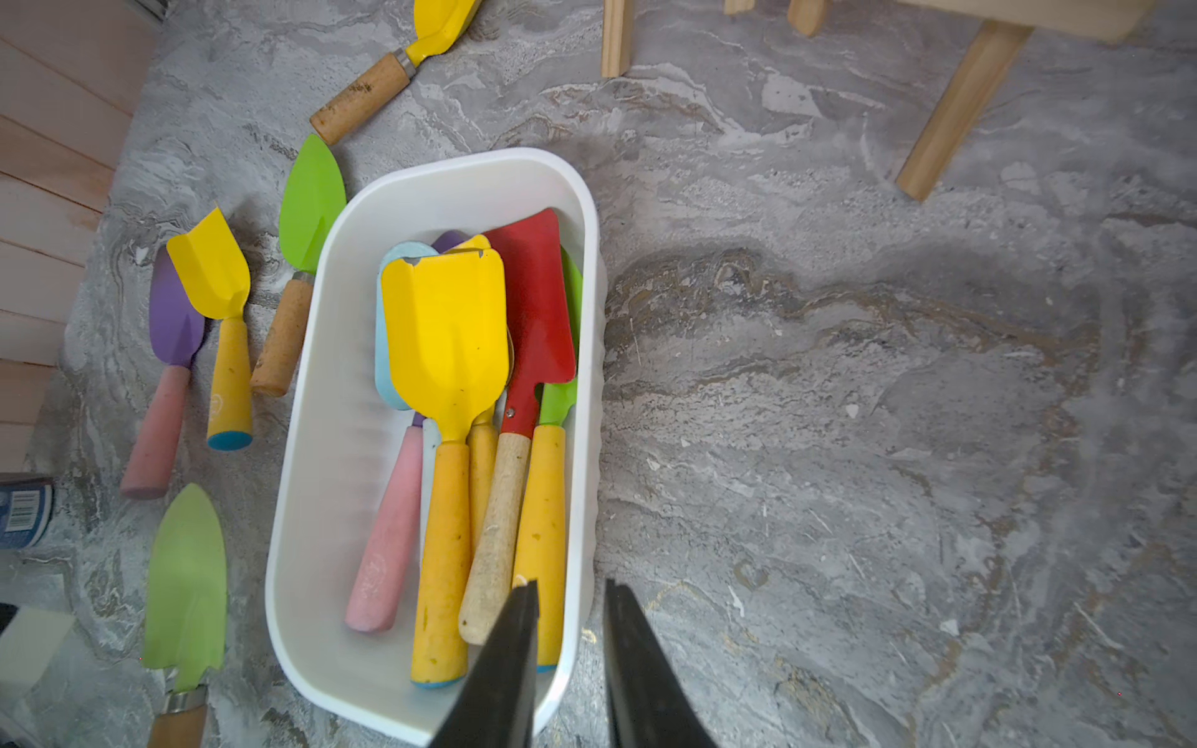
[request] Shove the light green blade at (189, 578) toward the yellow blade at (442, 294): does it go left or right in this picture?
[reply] right
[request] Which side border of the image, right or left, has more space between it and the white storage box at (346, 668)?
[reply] right
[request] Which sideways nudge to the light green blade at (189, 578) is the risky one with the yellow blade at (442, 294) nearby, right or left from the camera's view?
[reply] right
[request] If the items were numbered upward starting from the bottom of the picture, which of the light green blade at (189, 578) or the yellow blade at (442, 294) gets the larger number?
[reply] the yellow blade
